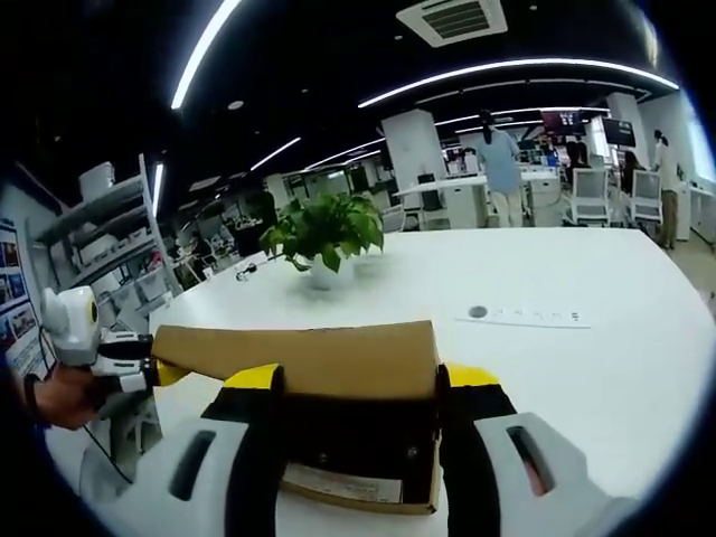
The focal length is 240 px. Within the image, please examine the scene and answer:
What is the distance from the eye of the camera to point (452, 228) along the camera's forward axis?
3058 millimetres

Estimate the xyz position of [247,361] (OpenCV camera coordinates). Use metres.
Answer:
(-0.070, 0.061, 0.127)

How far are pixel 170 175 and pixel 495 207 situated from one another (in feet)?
18.38

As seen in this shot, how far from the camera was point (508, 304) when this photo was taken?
415 mm

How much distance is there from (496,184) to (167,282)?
345.6 cm

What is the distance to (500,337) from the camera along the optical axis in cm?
34.6

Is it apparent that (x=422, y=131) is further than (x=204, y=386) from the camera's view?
Yes

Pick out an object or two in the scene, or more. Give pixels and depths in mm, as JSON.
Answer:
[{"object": "lid", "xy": [323, 358], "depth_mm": 112}, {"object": "strip", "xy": [479, 312], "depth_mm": 429}]

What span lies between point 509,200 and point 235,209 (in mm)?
5560

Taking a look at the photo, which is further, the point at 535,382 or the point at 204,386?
the point at 204,386

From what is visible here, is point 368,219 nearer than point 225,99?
Yes

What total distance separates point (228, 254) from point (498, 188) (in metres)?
5.12

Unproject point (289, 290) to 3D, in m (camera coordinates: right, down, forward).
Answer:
(-0.250, 0.091, 0.817)

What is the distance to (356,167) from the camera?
5401 millimetres

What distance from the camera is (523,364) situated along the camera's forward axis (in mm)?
274

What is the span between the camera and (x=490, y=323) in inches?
15.26

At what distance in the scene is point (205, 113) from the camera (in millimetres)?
2279

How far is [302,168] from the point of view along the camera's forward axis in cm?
530.0
